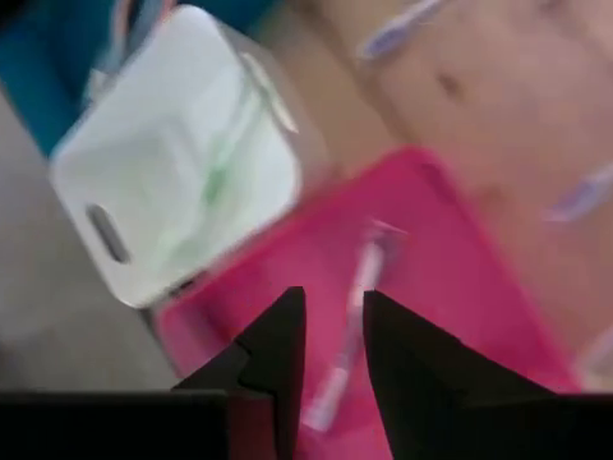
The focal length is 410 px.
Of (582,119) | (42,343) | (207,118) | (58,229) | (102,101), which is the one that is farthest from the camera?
(42,343)

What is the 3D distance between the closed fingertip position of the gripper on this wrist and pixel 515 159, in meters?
0.203

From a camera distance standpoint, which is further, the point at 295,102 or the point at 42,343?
the point at 42,343

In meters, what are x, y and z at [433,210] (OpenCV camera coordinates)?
(0.087, -0.013, 0.285)

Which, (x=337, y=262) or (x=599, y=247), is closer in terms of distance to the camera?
(x=599, y=247)

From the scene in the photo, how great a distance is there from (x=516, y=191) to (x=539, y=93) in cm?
5.8

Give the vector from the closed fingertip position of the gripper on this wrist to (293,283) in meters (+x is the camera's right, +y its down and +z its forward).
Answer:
(-0.019, 0.024, 0.235)

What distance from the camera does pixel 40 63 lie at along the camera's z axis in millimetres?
387

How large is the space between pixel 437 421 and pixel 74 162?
1.128 feet

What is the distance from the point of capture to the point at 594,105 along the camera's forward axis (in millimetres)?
237

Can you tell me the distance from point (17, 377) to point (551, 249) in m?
2.747

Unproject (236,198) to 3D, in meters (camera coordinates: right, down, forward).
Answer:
(-0.059, -0.026, 0.347)

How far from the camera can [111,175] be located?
13.89 inches

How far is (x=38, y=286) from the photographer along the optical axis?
1.973 m

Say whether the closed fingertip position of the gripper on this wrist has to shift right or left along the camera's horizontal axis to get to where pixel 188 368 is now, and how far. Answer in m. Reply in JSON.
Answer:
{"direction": "left", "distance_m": 0.103}

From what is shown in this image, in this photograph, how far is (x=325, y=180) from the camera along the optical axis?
0.970ft

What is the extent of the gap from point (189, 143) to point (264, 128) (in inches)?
2.98

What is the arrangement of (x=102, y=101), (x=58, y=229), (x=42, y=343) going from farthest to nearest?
(x=42, y=343), (x=58, y=229), (x=102, y=101)

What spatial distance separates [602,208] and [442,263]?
0.321 feet

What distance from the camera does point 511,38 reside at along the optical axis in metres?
0.246

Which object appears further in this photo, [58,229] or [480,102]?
[58,229]

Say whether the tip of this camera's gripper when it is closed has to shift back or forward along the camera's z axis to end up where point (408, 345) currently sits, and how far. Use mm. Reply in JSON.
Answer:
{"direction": "back", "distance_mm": 35}

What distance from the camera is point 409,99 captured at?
0.278 m

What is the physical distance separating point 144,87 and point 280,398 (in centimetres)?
28.9

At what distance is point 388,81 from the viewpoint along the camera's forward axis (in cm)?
28.1

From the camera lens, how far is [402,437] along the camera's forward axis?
0.077 metres

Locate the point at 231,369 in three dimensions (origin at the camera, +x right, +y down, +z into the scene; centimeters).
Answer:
(-1.2, 2.2, 6.4)
